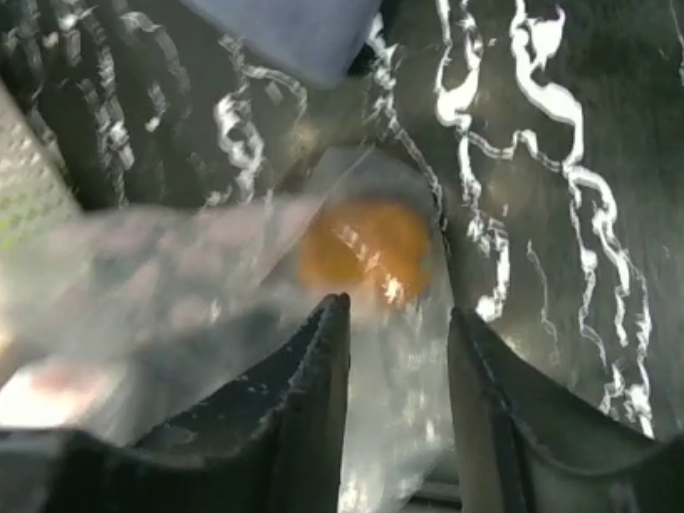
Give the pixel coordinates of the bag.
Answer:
(178, 279)

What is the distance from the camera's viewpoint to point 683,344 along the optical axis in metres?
0.273

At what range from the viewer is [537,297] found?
302mm

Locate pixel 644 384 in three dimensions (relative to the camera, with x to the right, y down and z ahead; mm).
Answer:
(137, 58, 288)

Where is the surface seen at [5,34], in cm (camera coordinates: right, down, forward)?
(-21.4, -14.2, 43.2)

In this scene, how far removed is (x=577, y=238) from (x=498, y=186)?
0.042 m

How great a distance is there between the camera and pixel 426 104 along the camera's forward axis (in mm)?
299

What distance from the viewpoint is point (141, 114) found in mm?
393

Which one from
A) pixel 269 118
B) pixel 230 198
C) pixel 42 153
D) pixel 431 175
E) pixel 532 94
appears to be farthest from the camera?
pixel 42 153

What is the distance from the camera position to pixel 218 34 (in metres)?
0.347

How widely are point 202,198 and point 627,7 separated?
0.818 feet

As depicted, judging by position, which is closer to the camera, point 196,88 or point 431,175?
point 431,175

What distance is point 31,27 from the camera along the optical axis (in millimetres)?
418

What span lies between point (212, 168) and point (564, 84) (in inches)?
7.94

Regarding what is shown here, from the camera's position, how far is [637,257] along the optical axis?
0.891ft

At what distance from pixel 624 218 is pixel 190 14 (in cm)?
24.5

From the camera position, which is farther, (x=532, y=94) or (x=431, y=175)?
(x=431, y=175)

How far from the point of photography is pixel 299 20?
28.9 cm
